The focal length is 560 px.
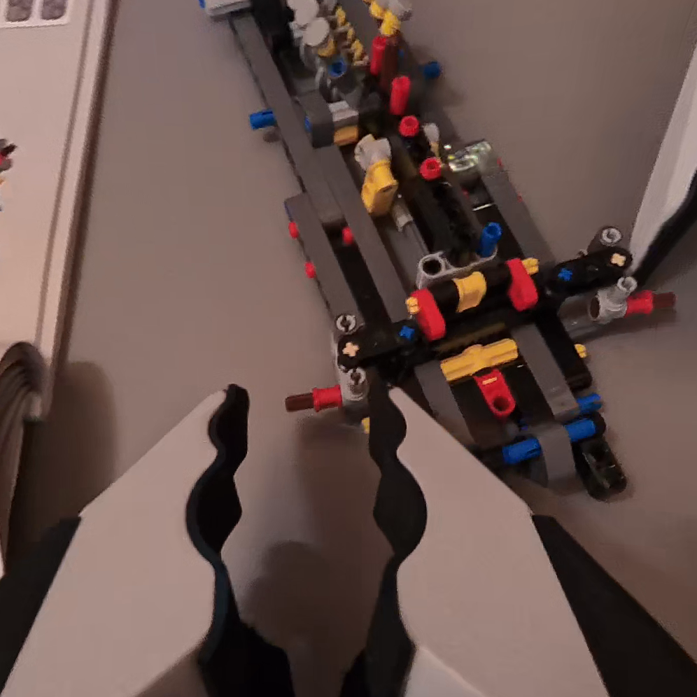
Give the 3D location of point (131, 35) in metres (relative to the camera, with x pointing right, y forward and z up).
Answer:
(-0.088, 0.249, 0.119)

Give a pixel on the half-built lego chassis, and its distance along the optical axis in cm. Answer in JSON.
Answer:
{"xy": [406, 195], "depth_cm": 19.4}

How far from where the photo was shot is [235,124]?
0.749 feet

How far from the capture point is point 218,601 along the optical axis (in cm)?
7.2

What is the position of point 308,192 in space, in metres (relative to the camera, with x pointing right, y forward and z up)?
(-0.015, 0.199, 0.048)

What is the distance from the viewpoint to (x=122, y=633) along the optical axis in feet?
0.22

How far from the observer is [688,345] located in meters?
0.19

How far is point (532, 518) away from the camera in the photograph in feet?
0.30

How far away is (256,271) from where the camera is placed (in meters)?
0.20

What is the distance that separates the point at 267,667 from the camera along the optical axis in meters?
0.14

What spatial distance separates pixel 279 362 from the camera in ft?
0.61
